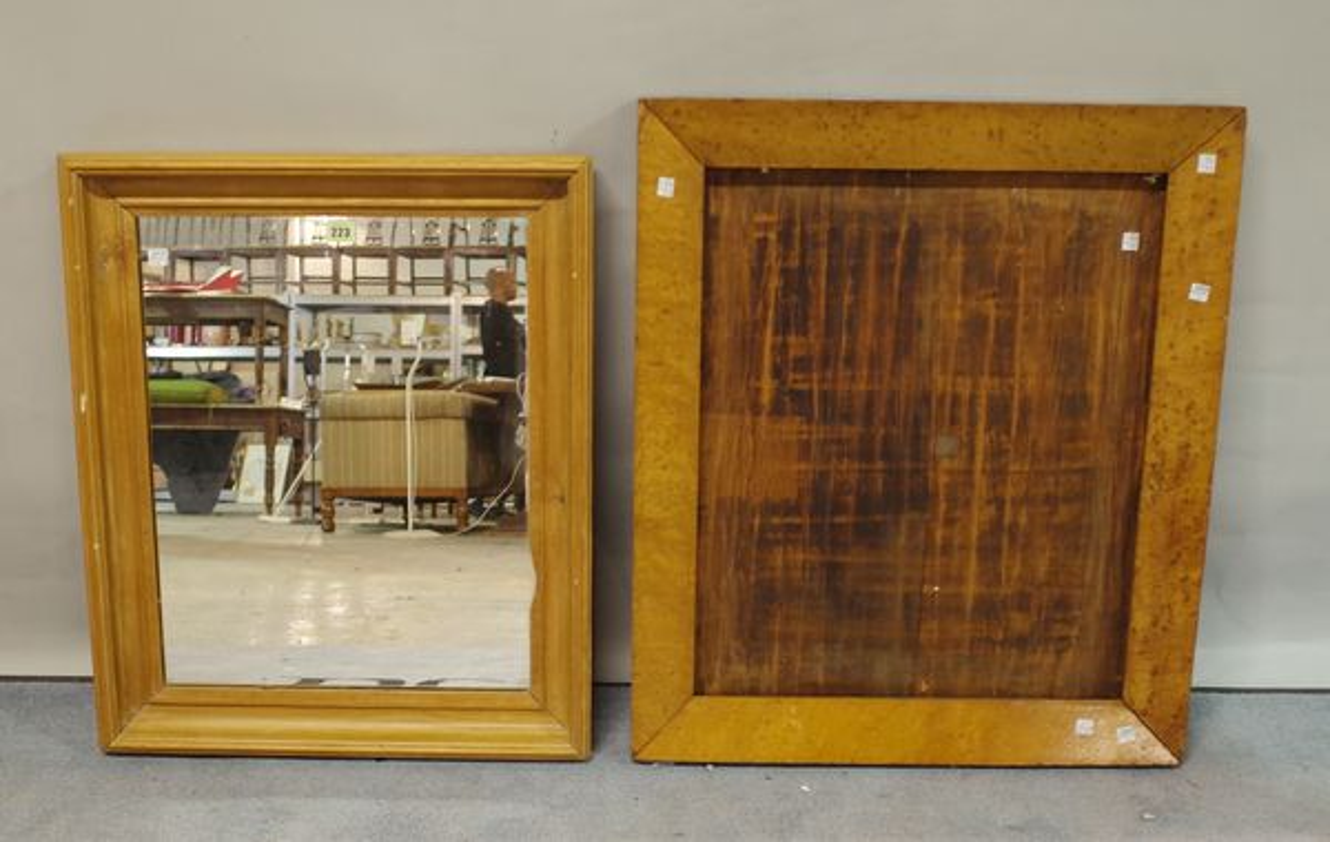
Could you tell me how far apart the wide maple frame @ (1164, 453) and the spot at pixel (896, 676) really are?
around 38.9 cm
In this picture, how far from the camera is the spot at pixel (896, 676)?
around 107.0 cm
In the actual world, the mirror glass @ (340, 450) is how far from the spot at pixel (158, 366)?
around 22.7 cm
